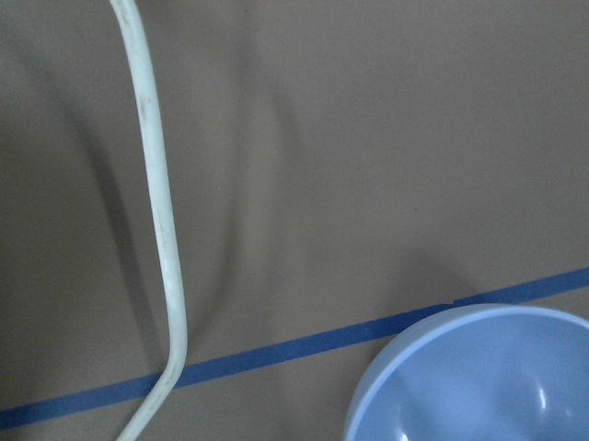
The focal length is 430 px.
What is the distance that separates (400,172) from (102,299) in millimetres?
158

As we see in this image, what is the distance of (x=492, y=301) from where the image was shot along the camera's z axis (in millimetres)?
218

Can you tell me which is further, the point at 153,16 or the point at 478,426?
the point at 478,426

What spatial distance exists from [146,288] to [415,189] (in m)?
0.140

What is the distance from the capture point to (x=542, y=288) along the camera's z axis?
218 millimetres

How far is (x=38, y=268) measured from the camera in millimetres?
204

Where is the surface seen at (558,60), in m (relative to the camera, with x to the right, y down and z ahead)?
(0.129, -0.080, 0.208)

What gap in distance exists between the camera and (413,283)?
0.703 feet

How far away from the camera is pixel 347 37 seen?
0.662 ft

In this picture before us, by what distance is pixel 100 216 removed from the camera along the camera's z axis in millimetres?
203

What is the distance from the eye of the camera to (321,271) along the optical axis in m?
0.211

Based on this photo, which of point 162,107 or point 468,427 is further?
point 468,427

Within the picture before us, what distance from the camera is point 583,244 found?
0.712ft

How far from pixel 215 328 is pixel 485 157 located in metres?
0.158

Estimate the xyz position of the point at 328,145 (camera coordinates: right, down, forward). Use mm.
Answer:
(16, -37, 206)

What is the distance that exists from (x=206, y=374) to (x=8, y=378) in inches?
3.79

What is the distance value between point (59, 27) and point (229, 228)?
12.0 centimetres

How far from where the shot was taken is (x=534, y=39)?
0.206 metres

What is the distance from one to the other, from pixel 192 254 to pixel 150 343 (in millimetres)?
49

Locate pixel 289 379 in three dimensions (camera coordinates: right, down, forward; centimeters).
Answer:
(-0.3, 8.0, 21.6)
